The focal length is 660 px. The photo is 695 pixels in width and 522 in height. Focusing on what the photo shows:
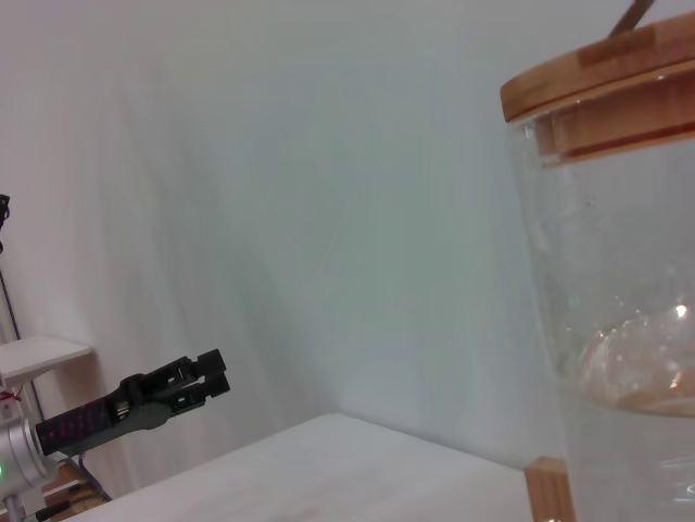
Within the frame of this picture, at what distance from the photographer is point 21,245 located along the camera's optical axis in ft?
7.31

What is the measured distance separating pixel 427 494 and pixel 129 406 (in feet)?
0.92

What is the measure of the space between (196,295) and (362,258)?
1.636 feet

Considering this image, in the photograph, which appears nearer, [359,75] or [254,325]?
[359,75]

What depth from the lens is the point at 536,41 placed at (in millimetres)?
526

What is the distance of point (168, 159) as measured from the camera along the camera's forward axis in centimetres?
113.5

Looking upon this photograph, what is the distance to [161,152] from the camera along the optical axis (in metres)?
1.16

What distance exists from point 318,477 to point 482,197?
326 mm

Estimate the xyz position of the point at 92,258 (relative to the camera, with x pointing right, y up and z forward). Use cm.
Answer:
(-63.7, 1.1, 160.9)

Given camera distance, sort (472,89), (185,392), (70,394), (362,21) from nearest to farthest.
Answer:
(185,392), (472,89), (362,21), (70,394)

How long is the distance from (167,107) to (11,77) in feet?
3.49

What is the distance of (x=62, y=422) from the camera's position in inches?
18.28

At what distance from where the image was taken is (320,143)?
77.9cm

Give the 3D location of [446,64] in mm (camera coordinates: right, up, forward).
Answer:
(84, 181, 603)

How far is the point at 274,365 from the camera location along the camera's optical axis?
3.233ft

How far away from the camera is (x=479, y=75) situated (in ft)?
1.90

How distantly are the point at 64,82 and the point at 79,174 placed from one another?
209 millimetres

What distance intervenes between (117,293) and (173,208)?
1.467 feet

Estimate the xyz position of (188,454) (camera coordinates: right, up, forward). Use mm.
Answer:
(-341, -391, 1355)

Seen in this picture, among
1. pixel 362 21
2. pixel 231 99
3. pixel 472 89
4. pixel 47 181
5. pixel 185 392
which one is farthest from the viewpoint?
pixel 47 181

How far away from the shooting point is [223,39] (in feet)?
2.99

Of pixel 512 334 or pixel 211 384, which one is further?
pixel 512 334

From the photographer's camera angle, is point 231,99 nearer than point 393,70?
No
